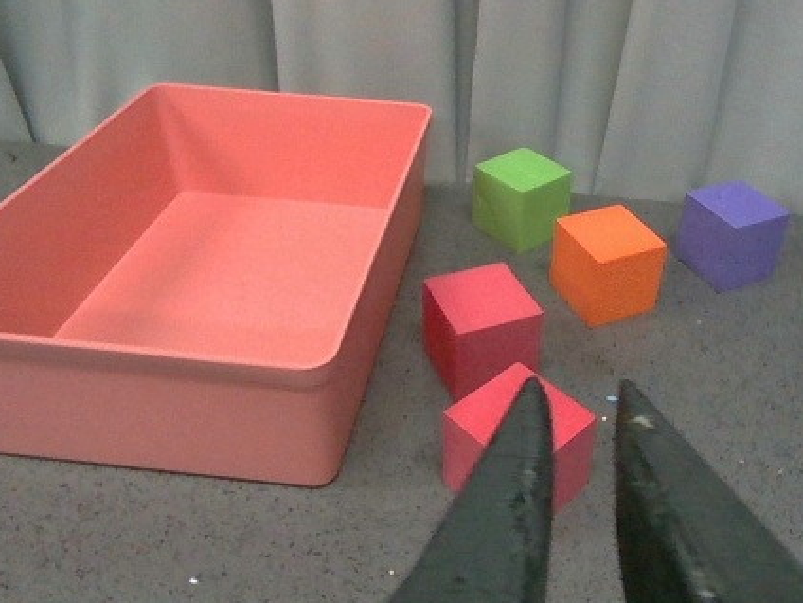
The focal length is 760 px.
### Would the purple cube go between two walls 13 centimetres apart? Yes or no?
Yes.

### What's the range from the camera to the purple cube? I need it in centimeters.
57.7 centimetres.

